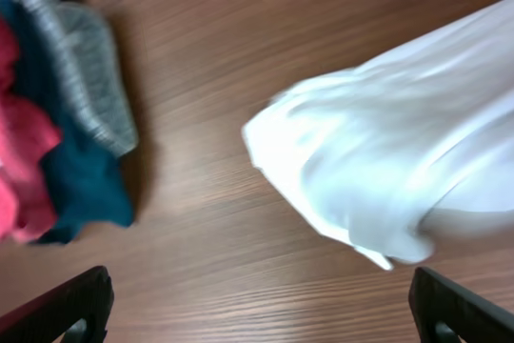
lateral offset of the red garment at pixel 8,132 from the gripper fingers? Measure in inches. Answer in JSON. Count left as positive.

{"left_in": 9.2}

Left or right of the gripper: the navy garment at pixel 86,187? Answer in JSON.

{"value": "left"}

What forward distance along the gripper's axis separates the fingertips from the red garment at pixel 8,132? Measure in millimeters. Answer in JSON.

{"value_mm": 197}

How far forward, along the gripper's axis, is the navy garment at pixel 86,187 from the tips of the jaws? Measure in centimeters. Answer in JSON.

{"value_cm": 22.8}

